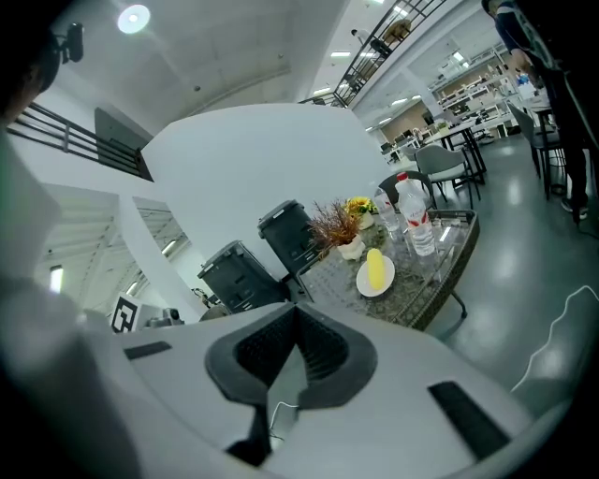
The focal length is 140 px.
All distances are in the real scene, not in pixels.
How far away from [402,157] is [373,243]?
566.1 cm

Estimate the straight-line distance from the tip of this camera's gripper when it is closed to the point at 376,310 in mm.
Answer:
339

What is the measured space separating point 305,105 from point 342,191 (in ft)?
6.00

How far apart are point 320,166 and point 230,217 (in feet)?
5.27

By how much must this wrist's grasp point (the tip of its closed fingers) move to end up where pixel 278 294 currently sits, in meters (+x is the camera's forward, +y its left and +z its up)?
(1.489, 0.228, -0.637)

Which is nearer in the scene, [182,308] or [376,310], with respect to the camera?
[376,310]

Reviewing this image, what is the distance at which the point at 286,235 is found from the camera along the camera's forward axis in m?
1.51

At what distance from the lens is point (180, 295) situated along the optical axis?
120.3 centimetres

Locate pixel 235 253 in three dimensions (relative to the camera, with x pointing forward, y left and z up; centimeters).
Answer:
(145.7, 68.4, -18.4)

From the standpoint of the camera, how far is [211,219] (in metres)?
1.93

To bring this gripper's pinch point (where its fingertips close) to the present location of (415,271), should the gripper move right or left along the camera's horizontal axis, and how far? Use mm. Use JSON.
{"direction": "right", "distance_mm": 345}

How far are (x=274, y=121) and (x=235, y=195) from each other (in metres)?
1.44

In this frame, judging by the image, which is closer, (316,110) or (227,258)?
(227,258)

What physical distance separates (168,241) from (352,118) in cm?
598.7

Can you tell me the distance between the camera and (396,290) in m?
0.33

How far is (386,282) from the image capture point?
0.35 metres

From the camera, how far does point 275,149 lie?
6.507ft

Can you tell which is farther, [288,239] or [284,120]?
[284,120]

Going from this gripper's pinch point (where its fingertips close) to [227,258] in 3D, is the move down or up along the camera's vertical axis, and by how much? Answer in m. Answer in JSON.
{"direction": "down", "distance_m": 0.186}

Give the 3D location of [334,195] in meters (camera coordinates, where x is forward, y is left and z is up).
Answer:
(2.195, -0.588, 0.666)

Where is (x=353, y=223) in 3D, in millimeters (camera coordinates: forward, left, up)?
(513, -209, 50)

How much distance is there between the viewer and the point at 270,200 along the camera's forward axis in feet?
6.61

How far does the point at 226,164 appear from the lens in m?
1.87

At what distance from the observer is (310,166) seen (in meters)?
2.10

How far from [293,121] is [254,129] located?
69.6 cm

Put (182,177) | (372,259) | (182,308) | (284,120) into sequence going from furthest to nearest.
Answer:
(284,120), (182,177), (182,308), (372,259)

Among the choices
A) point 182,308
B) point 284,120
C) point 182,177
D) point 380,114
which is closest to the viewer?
point 182,308
